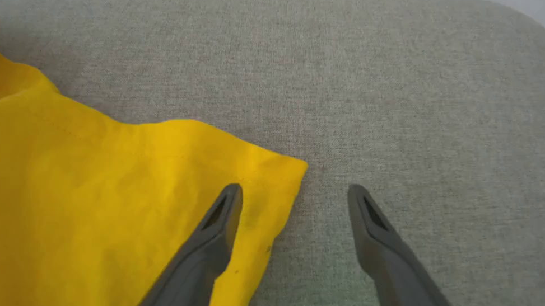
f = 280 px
[request] Camera-to-garment seen at (x=79, y=208) range? Answer in a sentence.
[reply] I'd estimate 12.0 centimeters.
[request] How far is the point at (x=164, y=149) from where the picture was taken? Tell me briefly.
[reply] About 13.0 centimeters.
[request] camera to the point at (x=78, y=139) distance pls
Tell me briefly.
[reply] About 13.3 centimeters.
